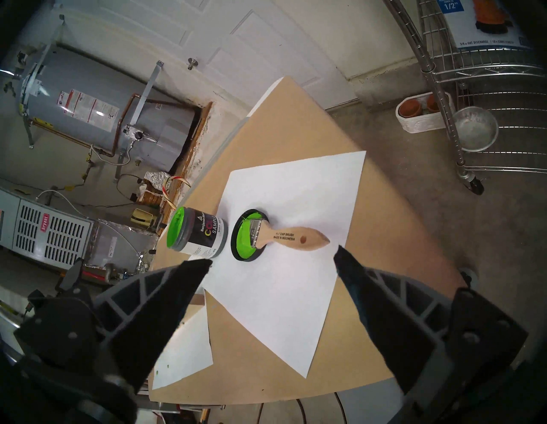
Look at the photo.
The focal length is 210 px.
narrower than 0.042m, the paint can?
Nope.
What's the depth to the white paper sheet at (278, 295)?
About 0.216m.
